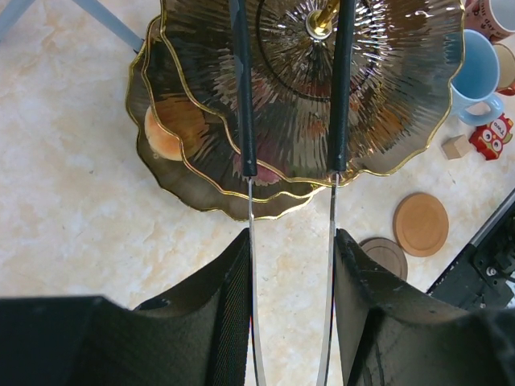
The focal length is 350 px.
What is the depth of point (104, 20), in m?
0.31
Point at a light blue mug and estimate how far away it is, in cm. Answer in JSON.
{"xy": [475, 82], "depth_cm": 46.3}
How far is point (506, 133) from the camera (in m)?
0.53
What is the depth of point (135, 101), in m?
0.35
